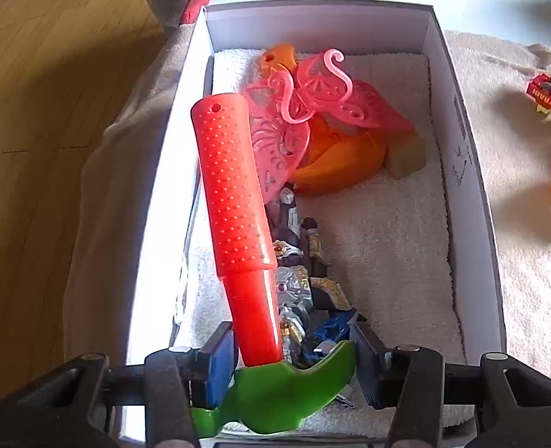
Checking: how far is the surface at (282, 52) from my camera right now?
331 mm.
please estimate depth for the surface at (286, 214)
291 mm.
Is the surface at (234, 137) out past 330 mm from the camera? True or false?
False.
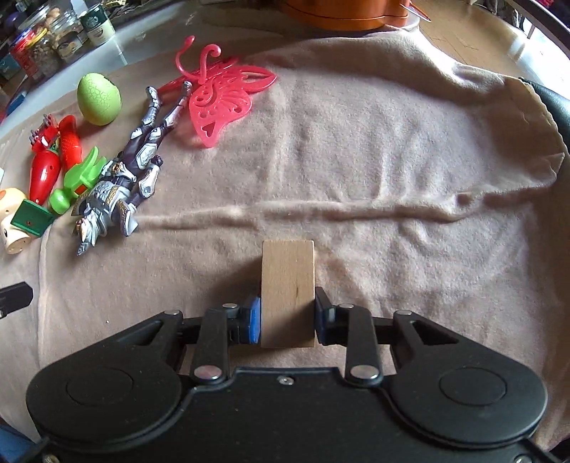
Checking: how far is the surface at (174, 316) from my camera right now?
84 mm.
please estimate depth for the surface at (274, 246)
131 mm.
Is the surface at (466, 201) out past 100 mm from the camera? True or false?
True.
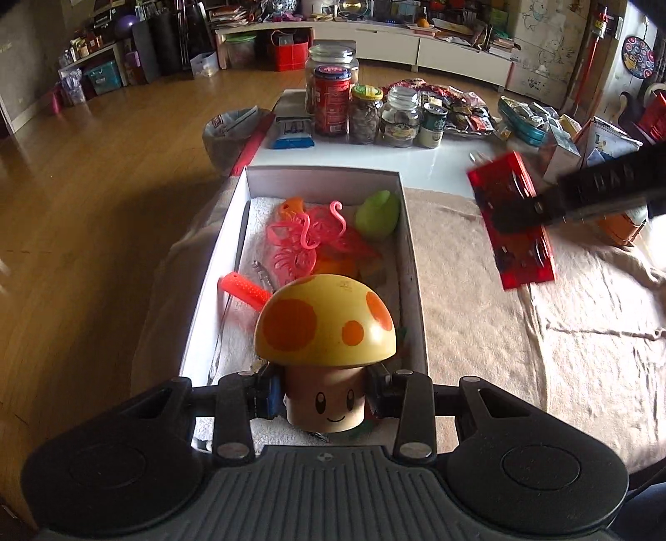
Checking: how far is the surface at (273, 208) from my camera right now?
400 mm.
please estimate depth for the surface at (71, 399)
579 mm.
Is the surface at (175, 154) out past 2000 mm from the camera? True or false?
False.
